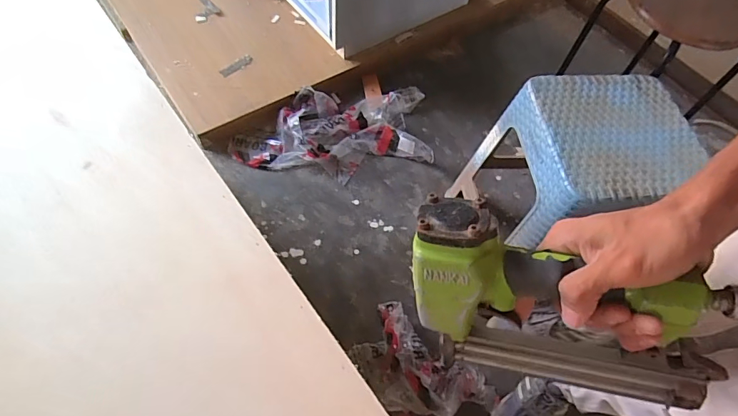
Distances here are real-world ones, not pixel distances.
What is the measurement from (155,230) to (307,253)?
0.628m

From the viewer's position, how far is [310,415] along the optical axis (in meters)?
0.372

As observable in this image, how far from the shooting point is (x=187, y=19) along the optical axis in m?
1.336

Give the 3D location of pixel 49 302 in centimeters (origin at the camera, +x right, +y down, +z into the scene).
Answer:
(-29.2, 8.6, 40.0)

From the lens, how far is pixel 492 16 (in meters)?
1.449

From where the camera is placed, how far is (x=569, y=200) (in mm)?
666

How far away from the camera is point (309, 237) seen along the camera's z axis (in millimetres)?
1082

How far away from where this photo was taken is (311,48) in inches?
50.40

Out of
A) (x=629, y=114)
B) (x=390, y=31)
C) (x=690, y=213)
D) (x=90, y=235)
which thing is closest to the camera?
(x=690, y=213)

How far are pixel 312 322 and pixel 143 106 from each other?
0.327 meters

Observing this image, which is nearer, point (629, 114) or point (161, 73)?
point (629, 114)

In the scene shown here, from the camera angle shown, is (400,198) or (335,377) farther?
(400,198)

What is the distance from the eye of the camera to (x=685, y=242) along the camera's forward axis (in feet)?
0.872

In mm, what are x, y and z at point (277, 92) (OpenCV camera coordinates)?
(-261, -332, 1227)

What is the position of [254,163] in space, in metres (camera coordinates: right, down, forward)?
(-0.311, -0.121, 1.169)

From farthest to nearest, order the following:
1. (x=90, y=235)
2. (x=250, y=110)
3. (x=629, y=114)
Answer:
1. (x=250, y=110)
2. (x=629, y=114)
3. (x=90, y=235)

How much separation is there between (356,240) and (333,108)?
16.72 inches

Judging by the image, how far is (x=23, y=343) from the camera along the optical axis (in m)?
0.383

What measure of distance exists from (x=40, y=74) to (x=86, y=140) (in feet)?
0.452

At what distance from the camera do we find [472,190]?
38.87 inches

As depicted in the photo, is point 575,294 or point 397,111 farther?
point 397,111

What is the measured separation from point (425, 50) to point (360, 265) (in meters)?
0.747

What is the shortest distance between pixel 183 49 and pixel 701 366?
4.487ft
